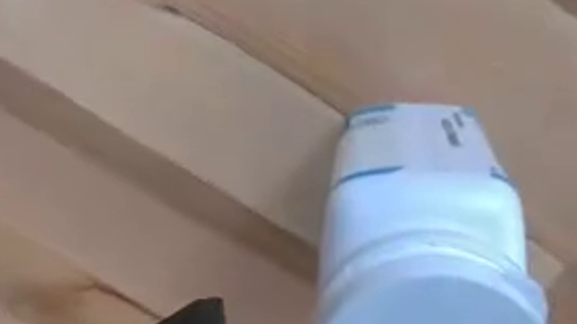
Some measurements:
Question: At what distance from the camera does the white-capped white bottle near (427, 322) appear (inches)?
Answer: 3.9 in.

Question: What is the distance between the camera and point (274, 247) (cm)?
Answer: 19.2 cm.

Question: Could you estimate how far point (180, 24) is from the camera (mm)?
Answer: 173 mm.

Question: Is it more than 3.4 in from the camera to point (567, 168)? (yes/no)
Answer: Yes.

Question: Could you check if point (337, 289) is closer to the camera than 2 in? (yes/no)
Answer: No.

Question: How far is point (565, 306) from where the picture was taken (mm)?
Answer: 190 mm.

